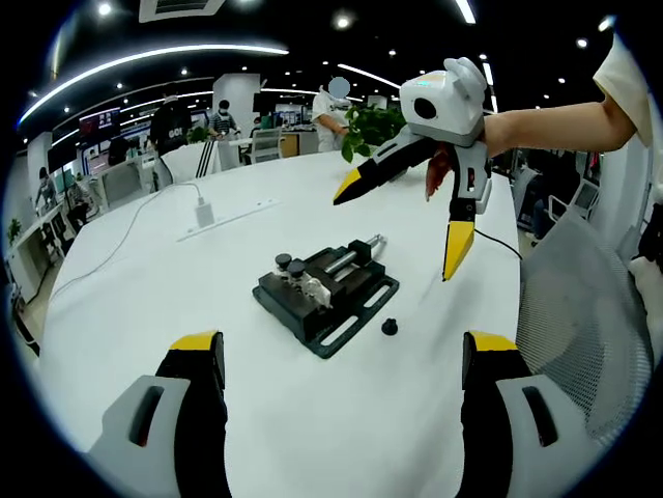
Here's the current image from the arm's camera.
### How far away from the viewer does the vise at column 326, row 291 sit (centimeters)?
21.5

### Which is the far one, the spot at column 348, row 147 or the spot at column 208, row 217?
spot at column 348, row 147

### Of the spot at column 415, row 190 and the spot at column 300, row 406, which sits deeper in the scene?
spot at column 415, row 190

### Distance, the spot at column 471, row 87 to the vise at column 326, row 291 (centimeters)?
23.4

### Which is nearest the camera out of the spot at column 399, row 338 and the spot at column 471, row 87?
spot at column 471, row 87

